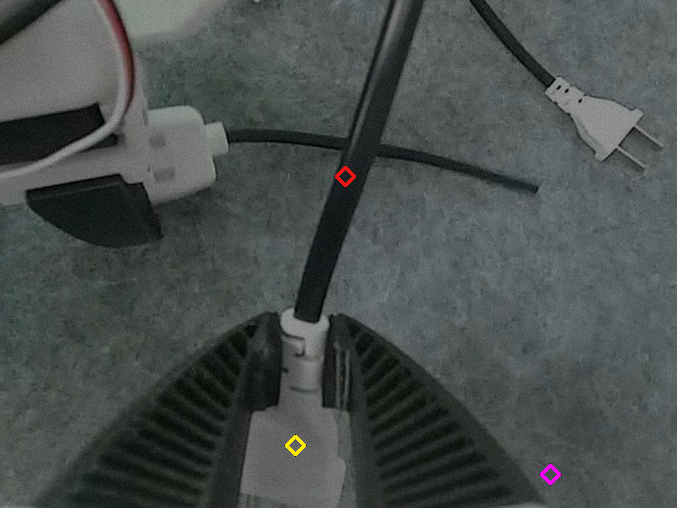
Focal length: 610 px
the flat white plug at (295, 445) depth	144 mm.
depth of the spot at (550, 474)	241 mm.
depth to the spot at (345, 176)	119 mm.
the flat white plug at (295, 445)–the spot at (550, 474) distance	139 mm.
